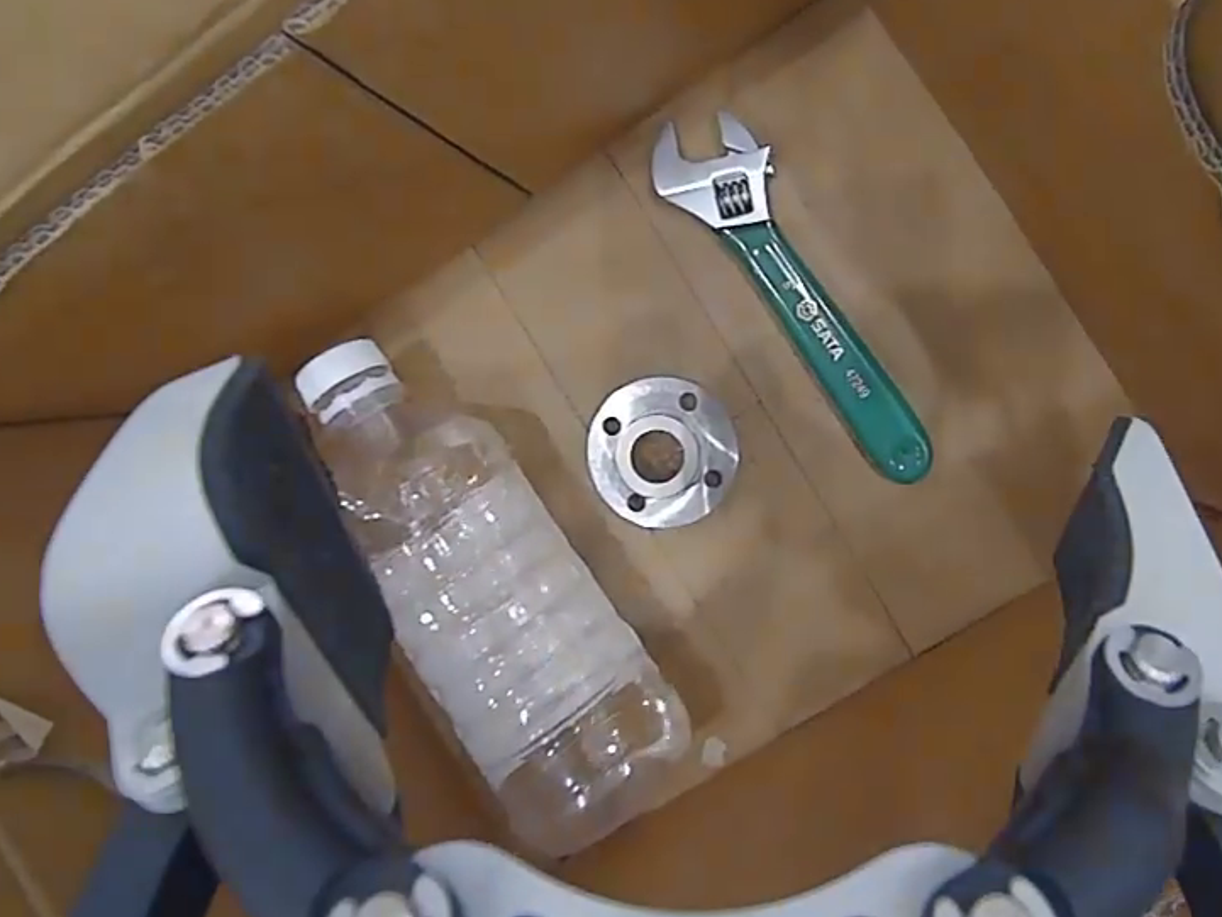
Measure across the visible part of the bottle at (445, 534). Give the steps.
Physical size ≈ 20.8 cm
Edge pixels: (327, 353), (631, 818)
Size in the image = √((631 − 327)² + (818 − 353)²) = 556 px
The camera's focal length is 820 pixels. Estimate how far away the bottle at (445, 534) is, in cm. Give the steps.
Distance from the camera = focal length × physical size / size in the image = 820 × 20.8 / 556 = 30.7 cm
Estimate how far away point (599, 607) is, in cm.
29.5
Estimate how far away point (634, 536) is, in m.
0.309
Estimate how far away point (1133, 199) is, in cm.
20.6
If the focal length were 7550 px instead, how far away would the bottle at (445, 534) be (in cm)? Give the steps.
Distance from the camera = focal length × physical size / size in the image = 7550 × 20.8 / 556 = 282.4 cm
